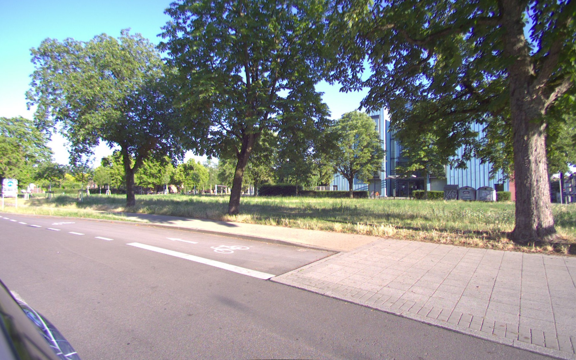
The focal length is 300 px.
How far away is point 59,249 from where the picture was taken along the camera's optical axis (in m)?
7.30

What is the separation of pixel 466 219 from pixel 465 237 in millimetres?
5165

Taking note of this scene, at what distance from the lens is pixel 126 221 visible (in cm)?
1272

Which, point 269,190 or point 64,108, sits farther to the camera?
point 269,190

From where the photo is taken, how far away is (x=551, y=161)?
6.45 m

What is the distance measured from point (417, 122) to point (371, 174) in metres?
24.3

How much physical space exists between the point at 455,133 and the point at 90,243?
13.6 metres

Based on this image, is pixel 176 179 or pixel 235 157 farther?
pixel 176 179

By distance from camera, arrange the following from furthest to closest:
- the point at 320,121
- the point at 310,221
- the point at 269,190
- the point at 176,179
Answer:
the point at 176,179, the point at 269,190, the point at 320,121, the point at 310,221

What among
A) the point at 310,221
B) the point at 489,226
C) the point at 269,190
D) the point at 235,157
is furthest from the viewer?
the point at 269,190

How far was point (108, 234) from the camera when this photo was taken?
9.53 metres

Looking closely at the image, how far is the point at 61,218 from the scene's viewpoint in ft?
49.8

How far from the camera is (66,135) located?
18577 millimetres

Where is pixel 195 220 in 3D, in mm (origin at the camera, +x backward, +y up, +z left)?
(-12688, -1700, 3749)

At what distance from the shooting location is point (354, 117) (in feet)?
117

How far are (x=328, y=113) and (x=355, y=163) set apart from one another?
21710mm

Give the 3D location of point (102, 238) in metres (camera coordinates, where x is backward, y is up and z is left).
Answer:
(-8.89, -1.71, 5.38)

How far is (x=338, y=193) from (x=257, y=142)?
101 ft

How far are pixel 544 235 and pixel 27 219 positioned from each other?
70.0 feet

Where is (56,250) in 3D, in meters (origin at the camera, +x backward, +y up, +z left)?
(-7.28, -1.68, 5.52)

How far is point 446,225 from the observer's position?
28.8 feet

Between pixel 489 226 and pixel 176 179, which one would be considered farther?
pixel 176 179

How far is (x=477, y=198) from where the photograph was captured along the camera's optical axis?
1132 inches
